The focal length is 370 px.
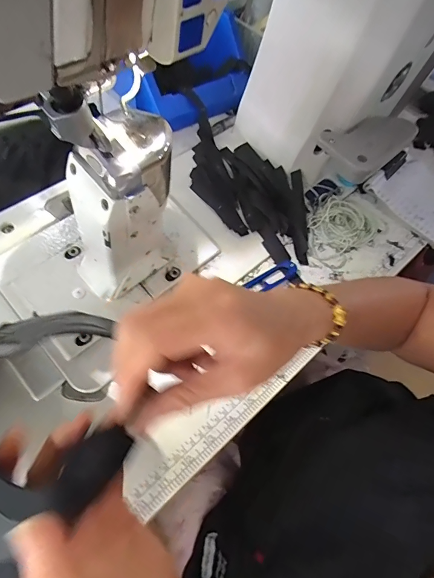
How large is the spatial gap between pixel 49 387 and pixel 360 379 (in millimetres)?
346

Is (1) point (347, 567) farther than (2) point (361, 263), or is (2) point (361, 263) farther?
(2) point (361, 263)

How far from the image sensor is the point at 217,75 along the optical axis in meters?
0.56

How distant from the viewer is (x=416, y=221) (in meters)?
0.48

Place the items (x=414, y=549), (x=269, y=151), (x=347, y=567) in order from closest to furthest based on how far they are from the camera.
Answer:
(x=414, y=549), (x=347, y=567), (x=269, y=151)

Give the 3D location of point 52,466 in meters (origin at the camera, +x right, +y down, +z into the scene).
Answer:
(-0.095, 0.103, 0.217)

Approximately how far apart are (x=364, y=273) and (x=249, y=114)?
0.809 feet

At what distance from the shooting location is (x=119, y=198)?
0.26m

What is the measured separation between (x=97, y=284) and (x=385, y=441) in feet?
0.96

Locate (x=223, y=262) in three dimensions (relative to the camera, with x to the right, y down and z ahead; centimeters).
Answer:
(0.8, -3.1, 42.9)

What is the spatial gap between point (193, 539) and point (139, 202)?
412 mm

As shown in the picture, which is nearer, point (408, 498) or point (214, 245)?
point (408, 498)

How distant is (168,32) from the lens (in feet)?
0.57

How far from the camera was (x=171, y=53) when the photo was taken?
7.09 inches

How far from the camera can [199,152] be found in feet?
1.60

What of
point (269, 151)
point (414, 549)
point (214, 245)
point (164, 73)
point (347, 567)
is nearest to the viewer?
point (414, 549)

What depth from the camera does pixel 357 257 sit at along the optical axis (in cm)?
45.4

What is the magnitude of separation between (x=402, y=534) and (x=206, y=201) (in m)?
0.37

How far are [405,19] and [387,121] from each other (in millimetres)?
114

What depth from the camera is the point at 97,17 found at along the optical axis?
5.99 inches

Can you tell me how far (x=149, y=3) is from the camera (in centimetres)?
16.8

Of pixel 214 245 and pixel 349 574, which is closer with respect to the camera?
pixel 349 574

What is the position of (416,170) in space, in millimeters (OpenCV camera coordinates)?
(274, -163, 513)
